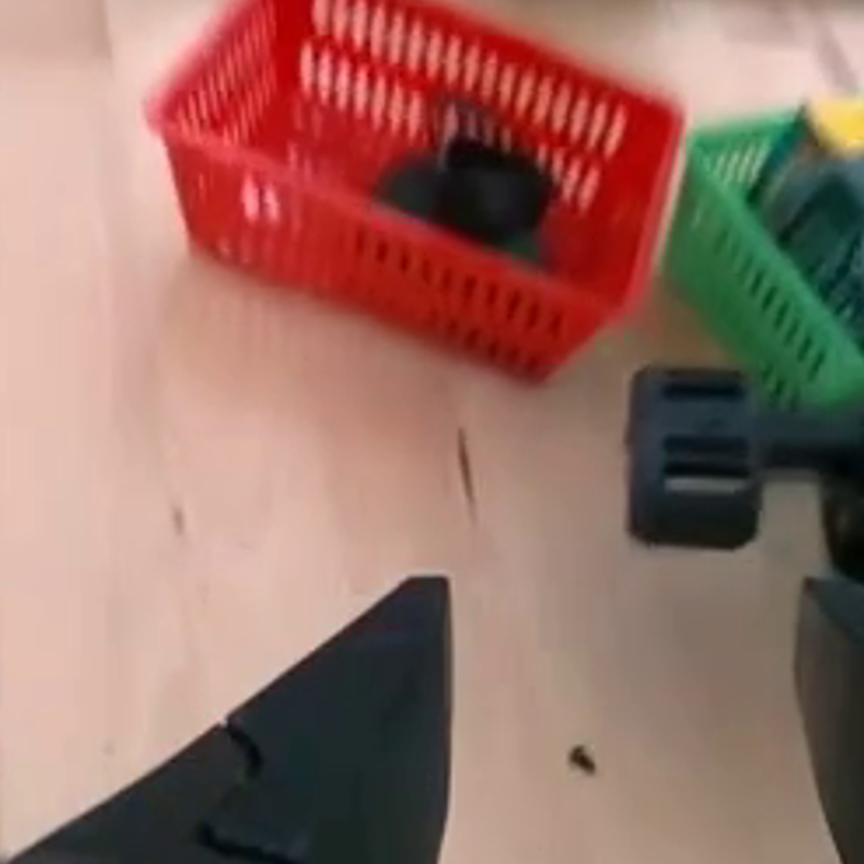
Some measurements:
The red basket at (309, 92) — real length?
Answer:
15.8 centimeters
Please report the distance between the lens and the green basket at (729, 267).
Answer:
40.6 centimeters
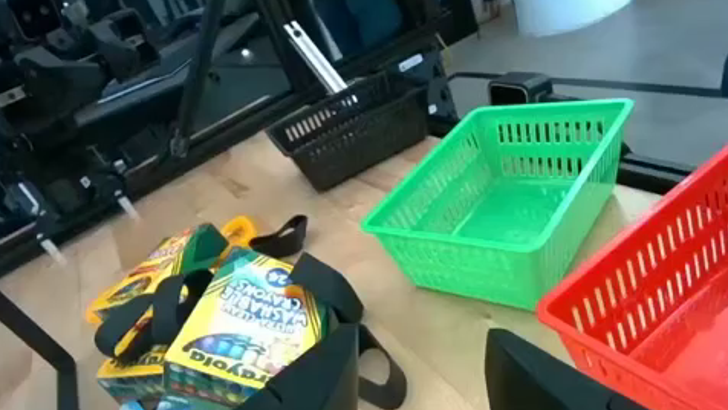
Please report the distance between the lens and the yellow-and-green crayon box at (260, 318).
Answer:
30.2 centimeters
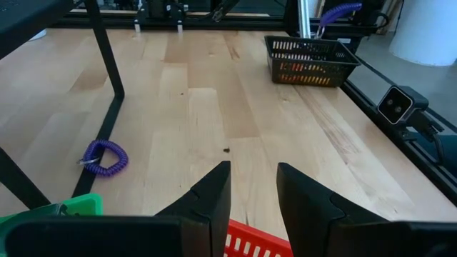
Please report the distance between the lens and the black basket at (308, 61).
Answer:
38.8 centimeters
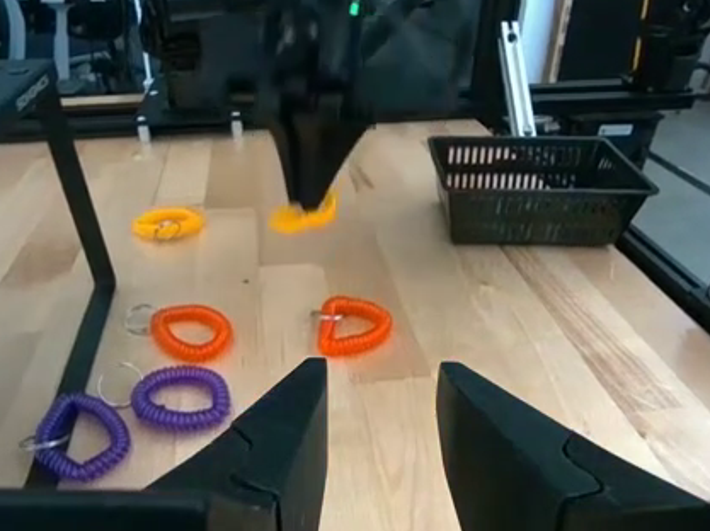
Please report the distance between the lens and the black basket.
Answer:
49.5 centimeters
